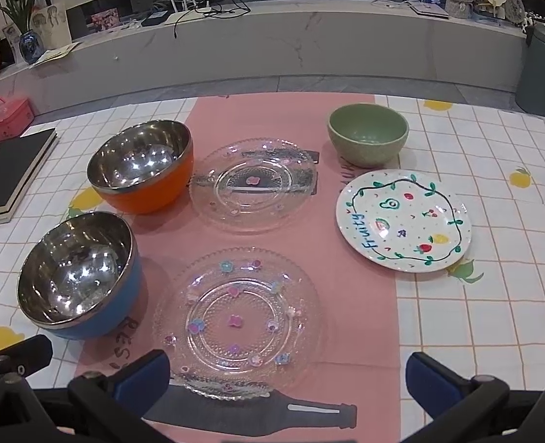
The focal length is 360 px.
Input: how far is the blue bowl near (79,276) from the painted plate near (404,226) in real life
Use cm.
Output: It comes to 34.1 centimeters.
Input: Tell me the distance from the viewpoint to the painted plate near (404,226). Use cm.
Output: Close to 37.0 centimeters.
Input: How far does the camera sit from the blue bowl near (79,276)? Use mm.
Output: Roughly 331 millimeters.
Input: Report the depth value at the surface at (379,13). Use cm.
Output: About 129.3 centimeters.
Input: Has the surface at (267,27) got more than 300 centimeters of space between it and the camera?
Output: no
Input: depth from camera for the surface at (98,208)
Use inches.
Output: Roughly 17.8 inches.
